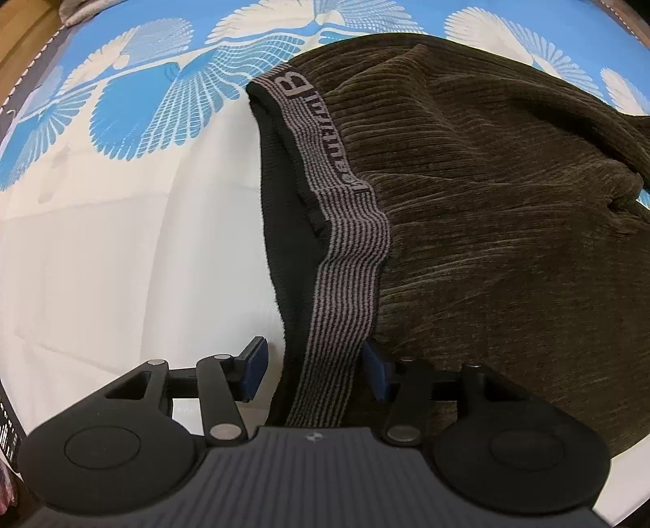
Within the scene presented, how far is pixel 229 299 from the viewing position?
0.737ft

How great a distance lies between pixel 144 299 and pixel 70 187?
0.199 m

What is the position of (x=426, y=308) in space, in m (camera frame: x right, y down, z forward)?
(0.064, 0.021, 0.169)

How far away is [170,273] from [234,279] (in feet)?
0.191

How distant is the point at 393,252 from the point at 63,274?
1.061 ft

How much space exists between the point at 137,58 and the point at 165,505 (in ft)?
1.684

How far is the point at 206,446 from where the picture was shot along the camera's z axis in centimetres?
5.7

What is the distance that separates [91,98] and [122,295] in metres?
0.330

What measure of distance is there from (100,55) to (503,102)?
24.66 inches

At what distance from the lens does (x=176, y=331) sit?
222mm

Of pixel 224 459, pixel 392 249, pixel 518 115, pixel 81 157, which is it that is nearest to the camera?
pixel 224 459

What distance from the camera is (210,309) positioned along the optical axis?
224 mm

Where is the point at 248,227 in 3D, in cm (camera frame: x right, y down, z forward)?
(-5.5, -3.5, 23.6)

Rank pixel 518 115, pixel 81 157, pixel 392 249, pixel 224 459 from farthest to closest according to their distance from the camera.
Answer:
pixel 81 157
pixel 518 115
pixel 392 249
pixel 224 459

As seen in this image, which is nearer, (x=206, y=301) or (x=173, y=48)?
(x=206, y=301)

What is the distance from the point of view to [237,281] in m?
0.228

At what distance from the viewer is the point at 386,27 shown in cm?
28.0

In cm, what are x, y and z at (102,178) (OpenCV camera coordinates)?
(-23.7, -10.4, 26.2)

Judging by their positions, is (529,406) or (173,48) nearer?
(529,406)

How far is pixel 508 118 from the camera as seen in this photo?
213 mm

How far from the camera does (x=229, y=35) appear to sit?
0.295 metres

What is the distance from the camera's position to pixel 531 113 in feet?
0.697

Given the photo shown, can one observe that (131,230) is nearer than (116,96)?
Yes
